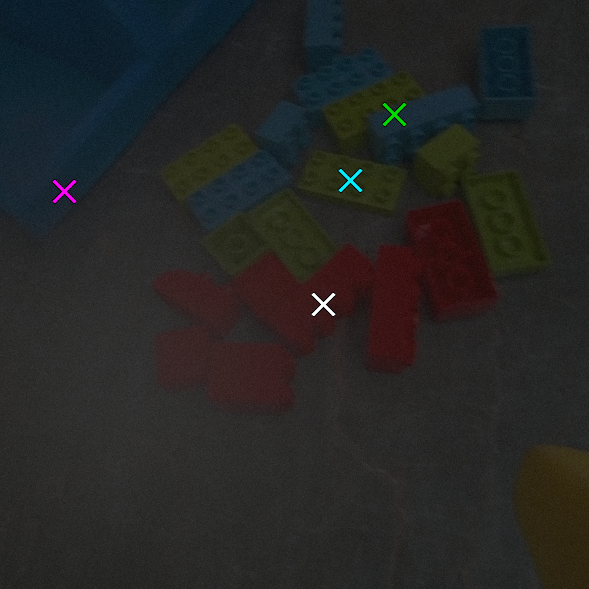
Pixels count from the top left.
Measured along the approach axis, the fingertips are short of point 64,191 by 28.1 centimeters.
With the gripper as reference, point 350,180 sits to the right.
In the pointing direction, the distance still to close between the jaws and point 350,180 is 27.8 centimeters.
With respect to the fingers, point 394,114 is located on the right.
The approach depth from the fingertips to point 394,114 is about 28.6 centimeters.
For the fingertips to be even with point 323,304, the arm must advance 19.4 centimeters.
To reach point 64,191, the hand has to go left.
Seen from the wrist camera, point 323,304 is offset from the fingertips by 4.7 centimeters to the right.
